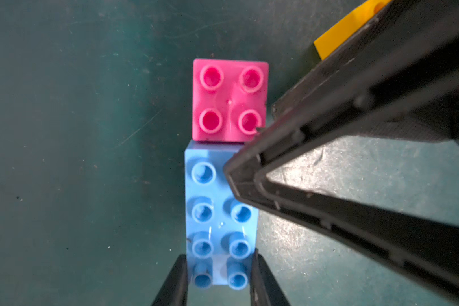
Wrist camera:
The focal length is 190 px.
Measured across, the pink brick @ x=230, y=83 comes to three centimetres.
